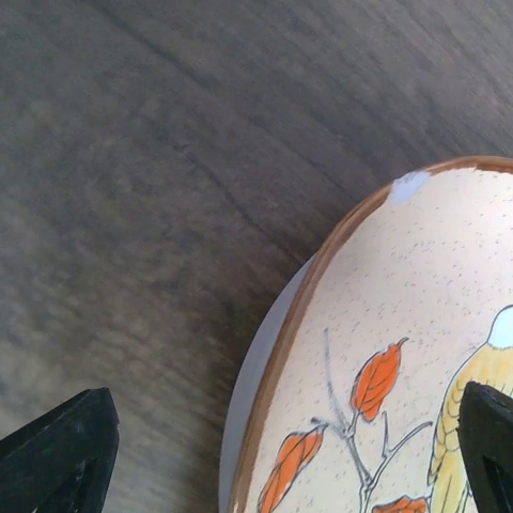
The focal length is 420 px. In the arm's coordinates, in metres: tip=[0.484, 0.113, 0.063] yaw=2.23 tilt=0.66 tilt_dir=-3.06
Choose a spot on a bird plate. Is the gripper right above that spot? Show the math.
Bird plate: pixel (475, 271)
Where the gripper would land: (268, 401)
Error right in the image ~ 0.079 m
Error up in the image ~ 0.035 m
Image right, in the arm's axes = (cos(yaw), sin(yaw)) = (cos(2.23), sin(2.23)) = (-0.612, 0.790)
Image up, in the arm's axes = (-sin(yaw), cos(yaw)) = (-0.790, -0.612)
Move = error right * image right + error up * image up = 0.079 * (-0.612, 0.790) + 0.035 * (-0.790, -0.612) = (-0.076, 0.041) m
New position = tip + move = (0.484, 0.113) + (-0.076, 0.041) = (0.408, 0.154) m
Distance to move = sqrt((-0.076)**2 + 0.041**2) = 0.086 m
Lined up (within 0.02 m)? 0.086 >= 0.02, so no
